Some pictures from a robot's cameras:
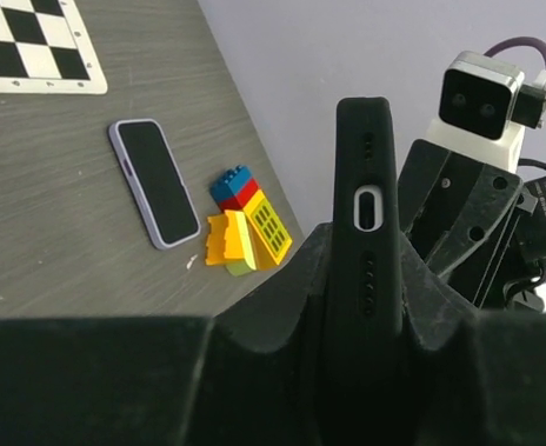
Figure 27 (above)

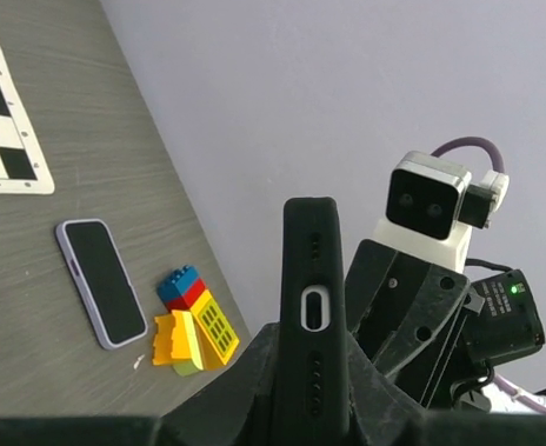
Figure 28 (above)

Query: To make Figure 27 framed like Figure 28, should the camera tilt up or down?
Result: up
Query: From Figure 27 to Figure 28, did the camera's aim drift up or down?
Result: up
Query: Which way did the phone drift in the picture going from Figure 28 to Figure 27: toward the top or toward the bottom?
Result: toward the top
